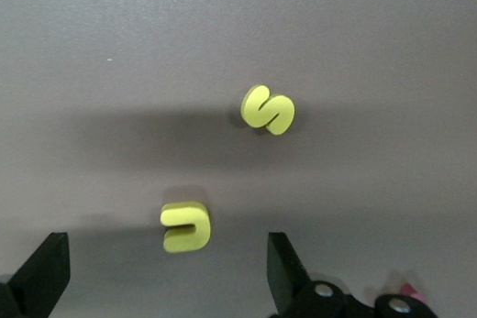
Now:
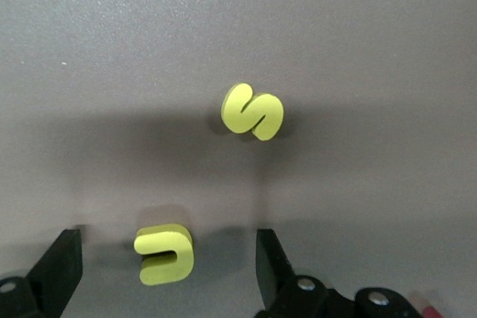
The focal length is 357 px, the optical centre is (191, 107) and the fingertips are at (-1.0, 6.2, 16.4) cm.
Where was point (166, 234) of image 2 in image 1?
[188, 210]
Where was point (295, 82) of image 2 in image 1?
[306, 87]
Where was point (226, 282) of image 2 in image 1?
[236, 253]
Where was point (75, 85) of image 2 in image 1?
[118, 79]
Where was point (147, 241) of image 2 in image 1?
[171, 215]
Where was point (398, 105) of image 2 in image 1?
[393, 110]
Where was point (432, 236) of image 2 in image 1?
[415, 225]
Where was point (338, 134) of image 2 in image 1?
[340, 132]
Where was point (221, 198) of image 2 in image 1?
[236, 181]
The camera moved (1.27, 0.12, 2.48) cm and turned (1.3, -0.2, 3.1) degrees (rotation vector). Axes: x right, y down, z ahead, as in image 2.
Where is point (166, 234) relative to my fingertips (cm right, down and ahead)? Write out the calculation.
In image 1: (188, 210)
Lens distortion: small
Without the rotation = (188, 210) rotated by (-1.3, 0.2, -3.1) degrees = (195, 219)
Shift in x = 195 - 166 = 29 px
Pixels from centre = 195 - 191 = 4 px
Depth = (focal length × move right - pixels from centre × move ahead) / shift = (357 × 1.27 - 4 × 2.48) / 29 = (453.39 - 9.92) / 29 = 443.47 / 29 = 15.3 cm
Right of the camera = (x - centre x) × depth / focal length = (166 - 191) × 15.3 / 357 = -1.1 cm
Down from the camera = (y - centre y) × depth / focal length = (234 - 107) × 15.3 / 357 = 5.4 cm
Offset = (right, down, depth) - fingertips = (-1.1, 5.4, 15.3) - (-1.0, 6.2, 16.4) = (-0.1, -0.8, -1.1) cm
Between the fingers? yes
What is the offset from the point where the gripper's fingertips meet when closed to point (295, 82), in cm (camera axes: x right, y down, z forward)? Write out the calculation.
In image 1: (306, 87)
Lens distortion: small
Without the rotation = (306, 87) rotated by (-1.3, 0.2, -3.1) degrees = (306, 89)
Shift in x = 306 - 295 = 11 px
Pixels from centre = 306 - 191 = 115 px
Depth = (focal length × move right - pixels from centre × move ahead) / shift = (357 × 1.27 - 115 × 2.48) / 11 = (453.39 - 285.2) / 11 = 168.19 / 11 = 15.3 cm
Right of the camera = (x - centre x) × depth / focal length = (295 - 191) × 15.3 / 357 = 4.5 cm
Down from the camera = (y - centre y) × depth / focal length = (82 - 107) × 15.3 / 357 = -1.1 cm
Offset = (right, down, depth) - fingertips = (4.5, -1.1, 15.3) - (-1.0, 6.2, 16.4) = (5.5, -7.3, -1.1) cm
Between the fingers? no
